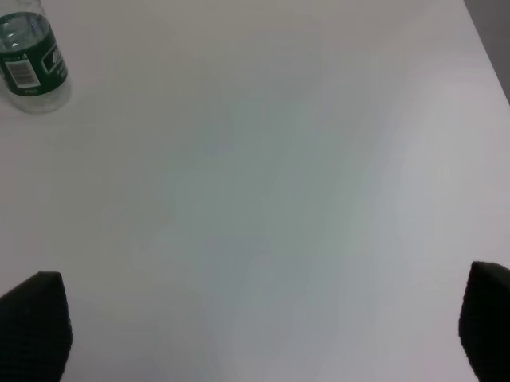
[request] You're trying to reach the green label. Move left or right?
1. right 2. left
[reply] 2. left
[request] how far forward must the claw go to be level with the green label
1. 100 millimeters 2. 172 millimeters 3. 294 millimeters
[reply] 3. 294 millimeters
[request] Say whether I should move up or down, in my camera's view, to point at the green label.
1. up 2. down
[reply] 1. up
